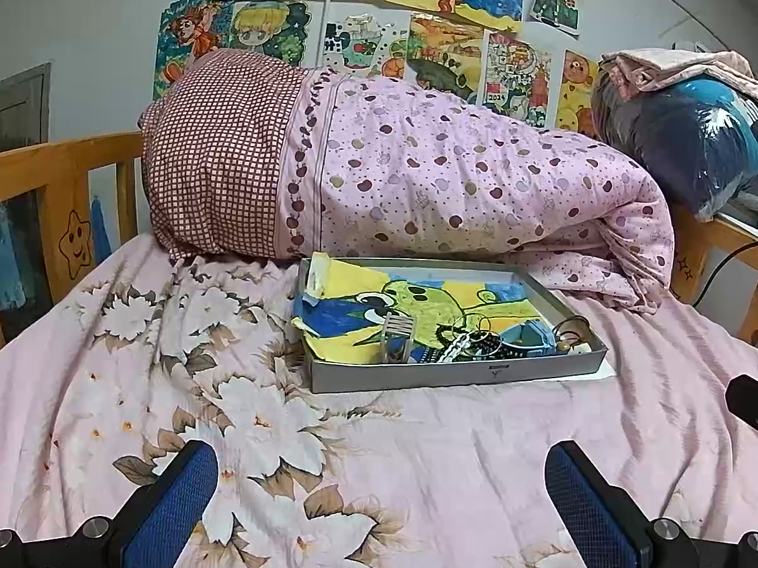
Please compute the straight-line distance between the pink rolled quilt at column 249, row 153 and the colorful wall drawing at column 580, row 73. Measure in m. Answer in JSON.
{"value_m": 1.336}
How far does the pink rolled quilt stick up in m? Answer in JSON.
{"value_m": 0.321}
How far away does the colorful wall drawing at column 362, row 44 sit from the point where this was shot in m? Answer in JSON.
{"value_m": 0.980}
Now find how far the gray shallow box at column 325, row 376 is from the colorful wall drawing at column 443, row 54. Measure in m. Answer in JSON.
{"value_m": 1.197}
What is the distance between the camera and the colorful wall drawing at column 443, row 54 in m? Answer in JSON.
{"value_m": 1.027}
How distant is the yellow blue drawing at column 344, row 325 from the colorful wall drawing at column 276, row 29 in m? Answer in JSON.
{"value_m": 1.069}
